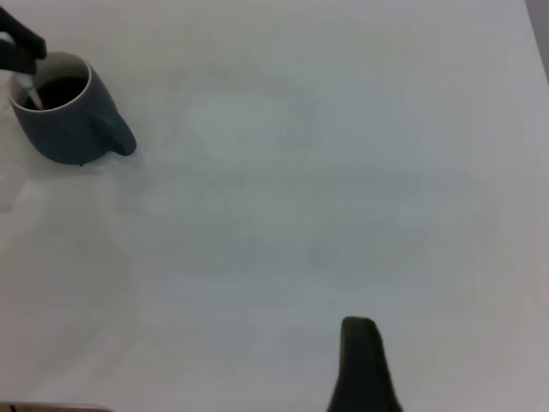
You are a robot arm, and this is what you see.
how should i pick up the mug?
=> grip it by the handle and keep it upright, in case there's liquid inside.
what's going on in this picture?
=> a dark mug with a pale stick-like thing poking into it sits near the corner of a mostly empty whitish tabletop, with black gripper-like parts at the edges of the view.
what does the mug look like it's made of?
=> it looks like ceramic.
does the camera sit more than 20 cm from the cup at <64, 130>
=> Yes.
